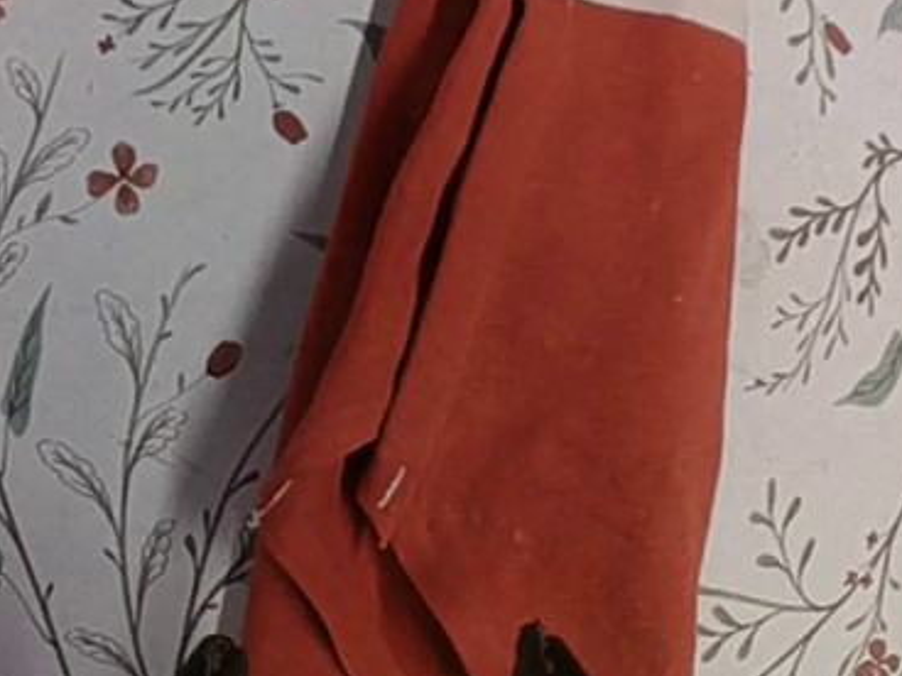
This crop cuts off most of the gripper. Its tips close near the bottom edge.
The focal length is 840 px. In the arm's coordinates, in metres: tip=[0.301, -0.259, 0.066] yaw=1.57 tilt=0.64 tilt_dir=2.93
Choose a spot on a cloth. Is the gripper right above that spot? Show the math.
Cloth: pixel (498, 459)
Spot straight below the gripper: (341, 585)
Error right in the picture ≈ 0.030 m
Error up in the picture ≈ 0.023 m
Picture right, in the arm's axes = (cos(yaw), sin(yaw)) = (cos(1.57), sin(1.57)) = (0.001, 1.000)
Picture up, in the arm's axes = (-sin(yaw), cos(yaw)) = (-1.000, 0.001)
Move = error right × picture right + error up × picture up = 0.030 × (0.001, 1.000) + 0.023 × (-1.000, 0.001) = (-0.023, 0.030) m
Goal = tip + move = (0.301, -0.259) + (-0.023, 0.030) = (0.278, -0.229) m
Length of the move = √((-0.023)² + 0.030²) = 0.038 m
Lined up (within 0.02 m)? 0.038 ≥ 0.02, so no
